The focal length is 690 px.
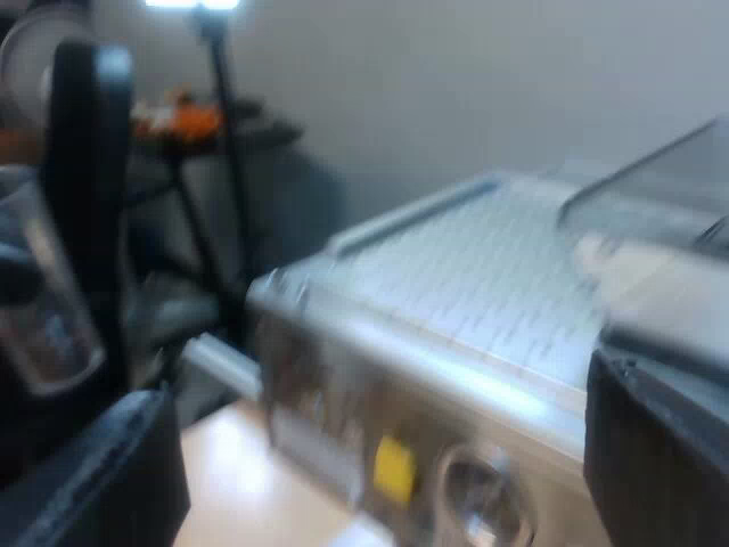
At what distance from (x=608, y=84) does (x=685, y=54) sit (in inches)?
4.93

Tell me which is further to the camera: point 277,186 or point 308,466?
point 277,186

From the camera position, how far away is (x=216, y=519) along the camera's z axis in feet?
2.240

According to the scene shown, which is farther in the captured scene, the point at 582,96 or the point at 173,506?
the point at 582,96

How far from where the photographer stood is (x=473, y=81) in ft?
4.210

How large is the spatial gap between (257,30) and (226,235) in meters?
0.626

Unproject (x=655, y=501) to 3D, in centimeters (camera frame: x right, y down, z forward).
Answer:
(3.6, 2.7, 8.9)

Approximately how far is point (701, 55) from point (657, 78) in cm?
7.0

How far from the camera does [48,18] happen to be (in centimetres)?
150.5

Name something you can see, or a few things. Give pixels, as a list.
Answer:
- bean hopper (668,182)

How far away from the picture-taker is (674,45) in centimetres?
102.2

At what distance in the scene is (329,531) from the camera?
65.6 centimetres

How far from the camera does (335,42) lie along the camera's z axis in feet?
4.858

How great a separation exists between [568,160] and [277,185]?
851mm

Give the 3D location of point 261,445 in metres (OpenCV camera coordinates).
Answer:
(-0.127, 0.178, 0.781)

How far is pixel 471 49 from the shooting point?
126.0 centimetres

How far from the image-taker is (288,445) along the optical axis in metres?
0.742

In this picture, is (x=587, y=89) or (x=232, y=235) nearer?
(x=587, y=89)
